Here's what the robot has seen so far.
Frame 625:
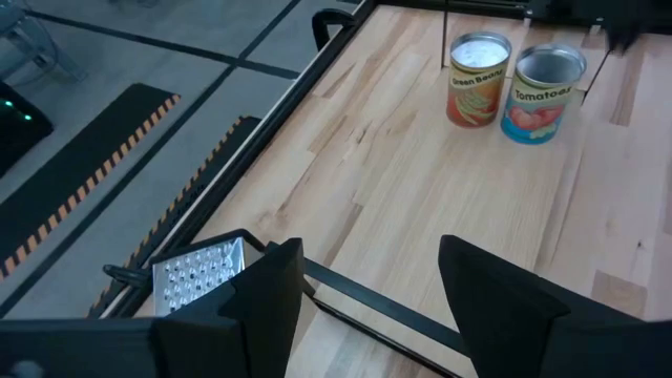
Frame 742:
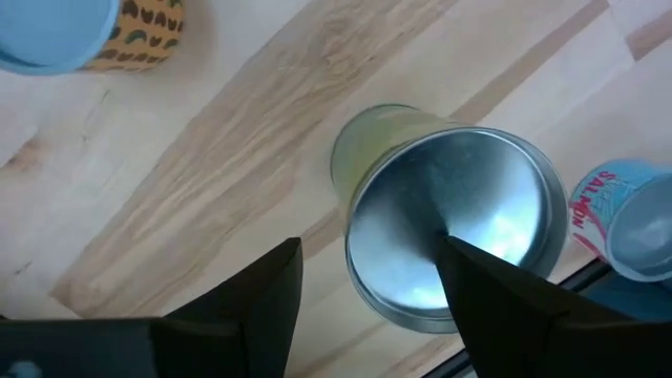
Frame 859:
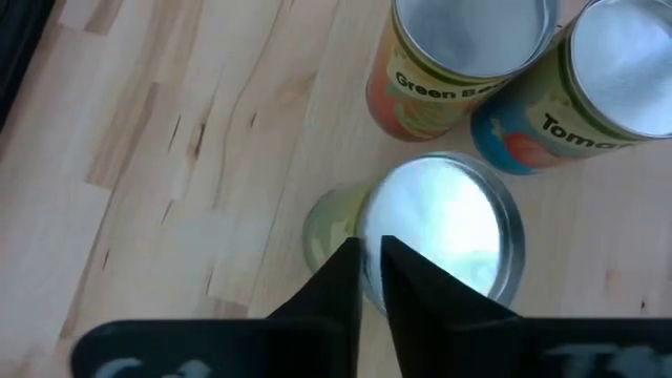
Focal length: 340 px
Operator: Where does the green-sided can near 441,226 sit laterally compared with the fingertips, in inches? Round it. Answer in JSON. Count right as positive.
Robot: {"right_in": 1}
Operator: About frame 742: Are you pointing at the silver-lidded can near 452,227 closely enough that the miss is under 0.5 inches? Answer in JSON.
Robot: {"value": false}
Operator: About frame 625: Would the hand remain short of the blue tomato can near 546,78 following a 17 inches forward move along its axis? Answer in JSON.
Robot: {"value": false}
